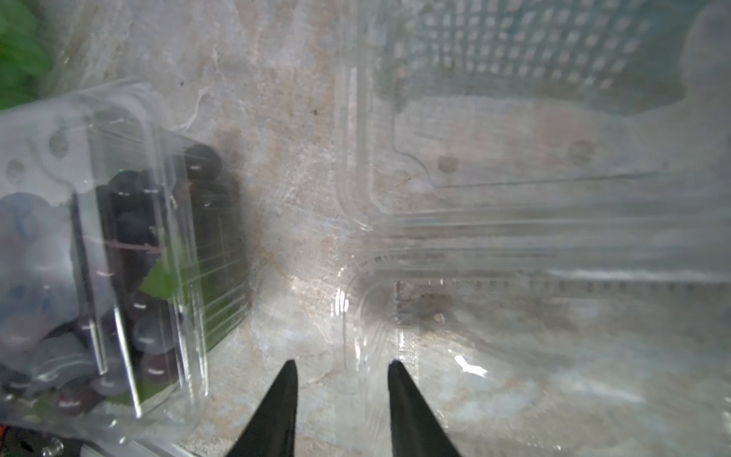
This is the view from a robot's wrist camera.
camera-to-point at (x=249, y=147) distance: 15 cm
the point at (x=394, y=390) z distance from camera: 9 cm
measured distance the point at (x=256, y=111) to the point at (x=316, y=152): 4 cm
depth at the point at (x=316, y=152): 14 cm
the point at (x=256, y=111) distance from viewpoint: 14 cm
